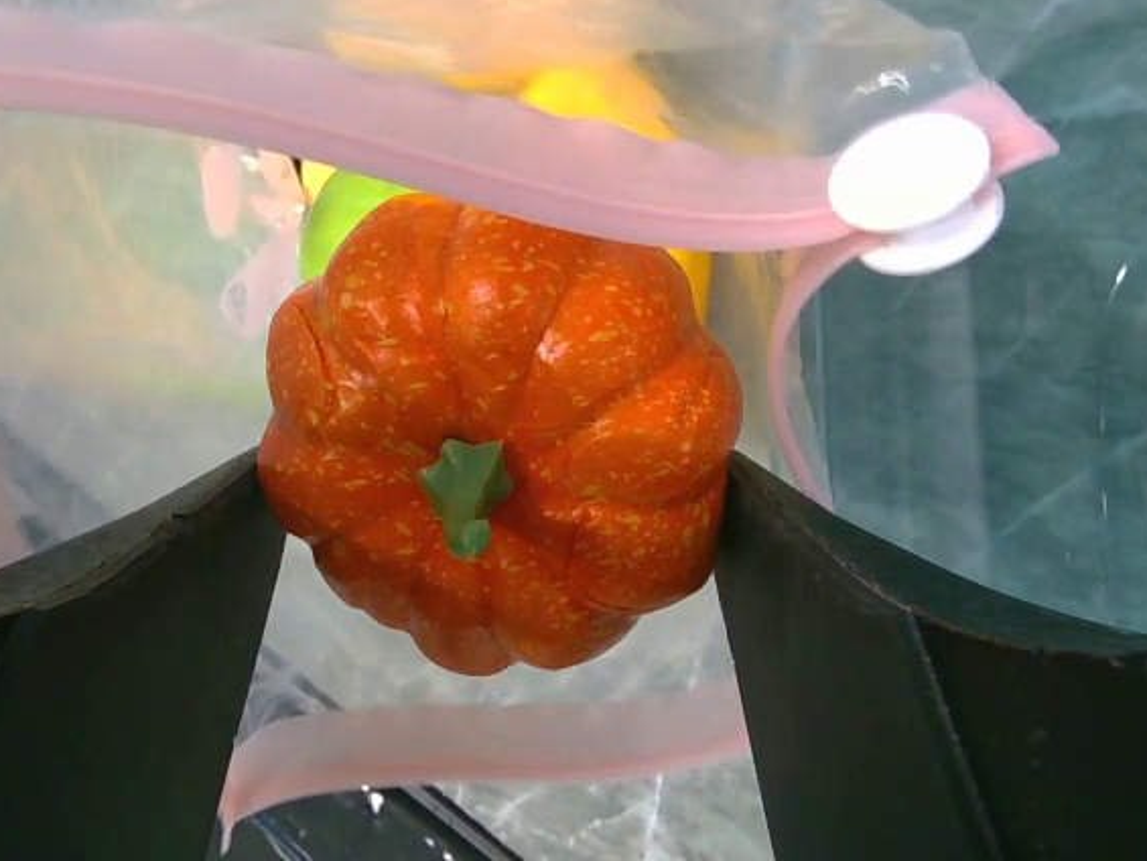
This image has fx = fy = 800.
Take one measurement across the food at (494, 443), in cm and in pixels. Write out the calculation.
Real size ≈ 7.1 cm
Endpoints: (272, 400), (724, 488)
Size in the image = √((724 − 272)² + (488 − 400)²) = 460 px
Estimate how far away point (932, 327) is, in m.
0.25
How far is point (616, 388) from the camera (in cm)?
11.1
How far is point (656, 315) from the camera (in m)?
0.11
